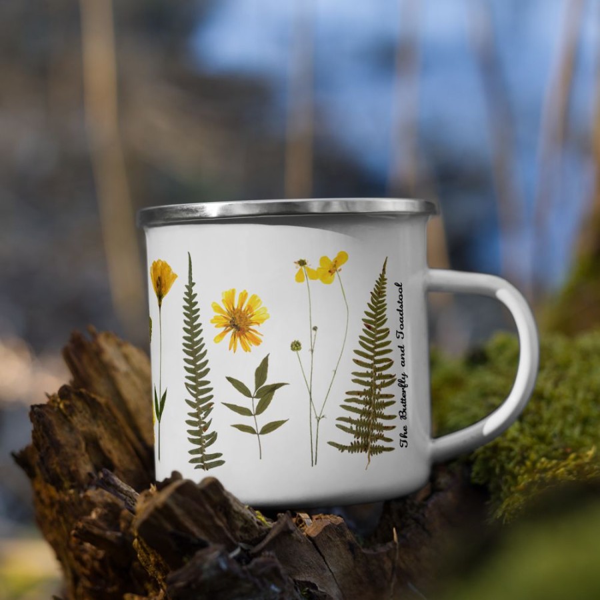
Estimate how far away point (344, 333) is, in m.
0.37
